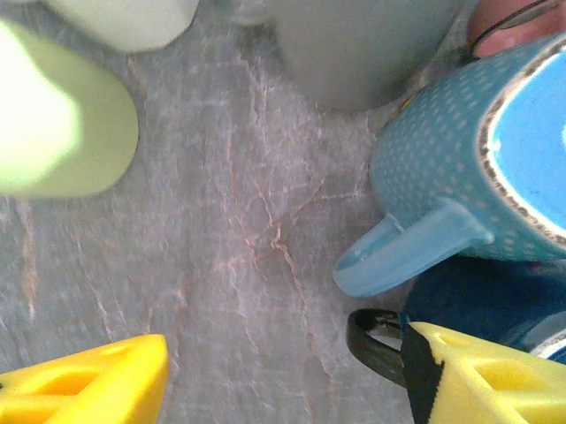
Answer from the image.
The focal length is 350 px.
measured depth of the spot at (238, 124): 19.9 cm.
depth at the spot at (518, 66): 8.7 cm.
distance camera to the spot at (477, 233): 10.1 cm.
the spot at (293, 70) depth from viewpoint: 17.9 cm.
estimated depth of the spot at (231, 406): 20.8 cm.
3D dist the spot at (518, 66) to the spot at (293, 70): 11.2 cm.
d(the spot at (125, 131), the spot at (70, 243)): 8.2 cm.
